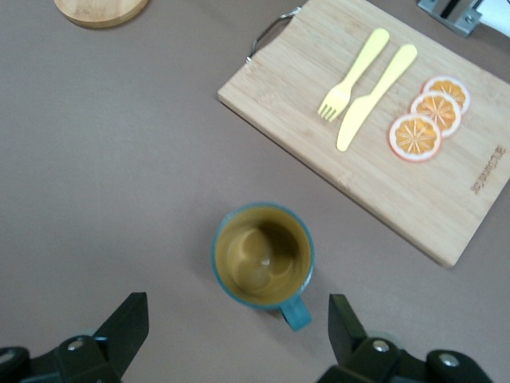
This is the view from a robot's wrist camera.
Prompt: move needed by the fingertips to reach the cutting board at (434, 201), gripper frame
Response: 21 centimeters right, 4 centimeters up and 18 centimeters forward, gripper frame.

Prompt: Left or right: where is the cup relative to the jaws?
Response: Right, that's it.

Prompt: Estimate how far from the lens the cup is.
Response: The cup sits about 33 centimeters away.

